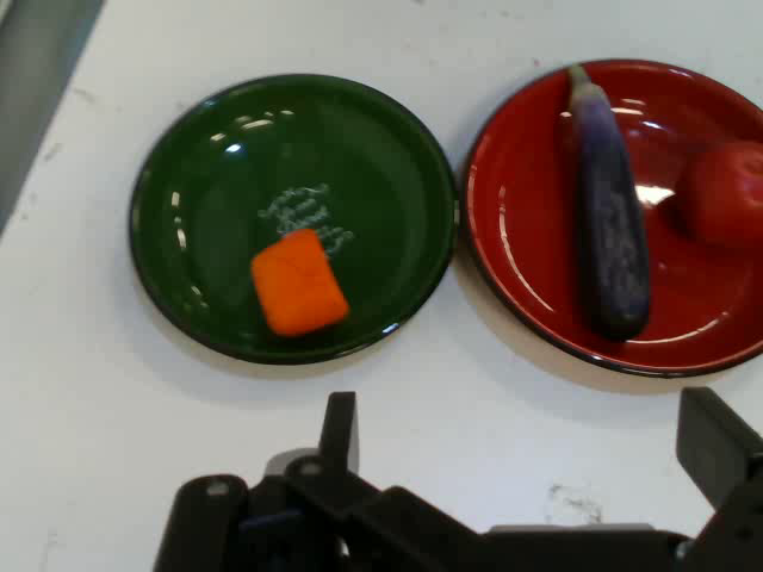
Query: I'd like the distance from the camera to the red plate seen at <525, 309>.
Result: 0.466 metres
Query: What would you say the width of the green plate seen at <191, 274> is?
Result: 0.221 metres
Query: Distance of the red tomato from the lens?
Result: 0.477 metres
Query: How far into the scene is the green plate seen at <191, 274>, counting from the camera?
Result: 0.492 metres
